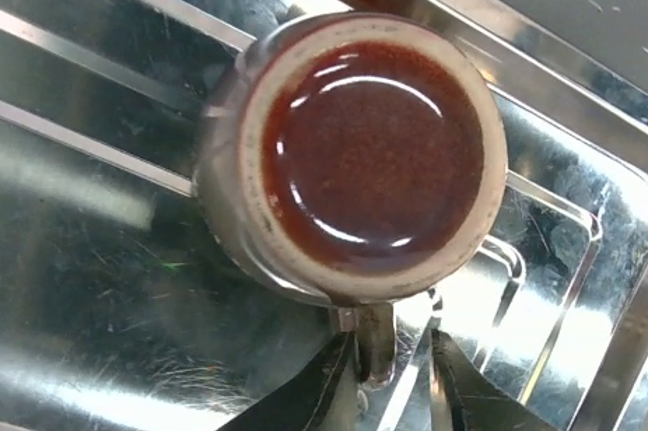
Q1. With one ping from a sonar on the camera, would it pick up the echo off the mug at pixel (368, 150) after the one off the handle at pixel (374, 336)?
A1. no

Q2. If the two objects were slid sideways until they lined up along the camera's line of sight, which would be blocked from view, the handle at pixel (374, 336) or the mug at pixel (368, 150)?
A2. the handle

Q3. If you rotated this photo by 180 degrees, would the handle at pixel (374, 336) be the lower of the two, compared with the mug at pixel (368, 150)?
A3. no

